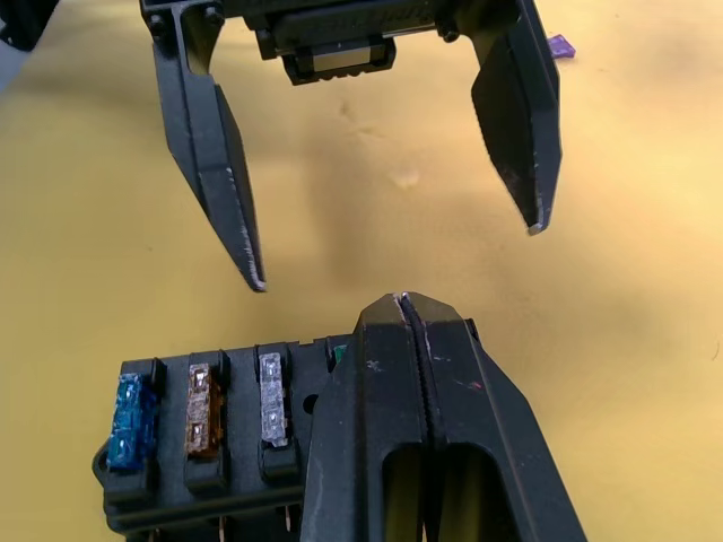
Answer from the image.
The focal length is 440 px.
Input: Tell me the distance from the viewpoint to the spot at (542,93). Round it. Don't use digits.
Output: five inches
Input: distance camera the spot at (371,355)
Round it. Don't use digits.
Output: three inches
Input: i need the depth for the spot at (220,172)
Round it. Don't use digits.
Output: four inches
Input: I need to know if the spot at (121,387) is closer than 3.1 inches to the camera.
Output: nope
